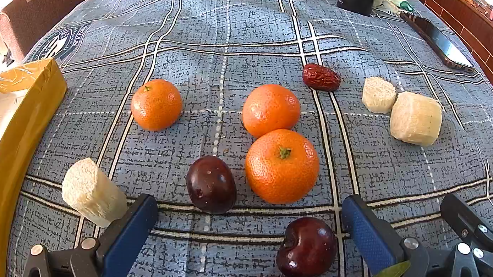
(1) Along the camera axes (x right, y down, z forward), how far is the dark plum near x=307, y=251 from the camera in each direction? Give signed values in metres.
Solution: [0.023, 0.049, 0.078]
